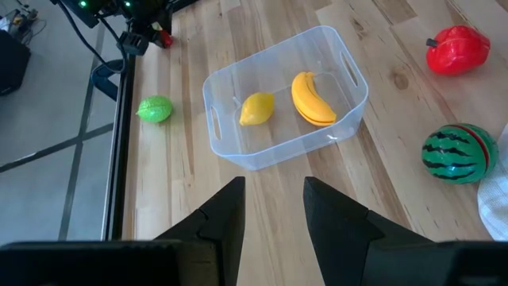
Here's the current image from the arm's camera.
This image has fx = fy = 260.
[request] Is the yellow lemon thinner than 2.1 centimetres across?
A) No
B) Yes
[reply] A)
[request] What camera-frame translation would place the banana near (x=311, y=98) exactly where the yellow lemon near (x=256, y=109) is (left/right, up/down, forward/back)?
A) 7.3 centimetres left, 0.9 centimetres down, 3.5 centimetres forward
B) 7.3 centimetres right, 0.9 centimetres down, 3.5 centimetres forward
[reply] A)
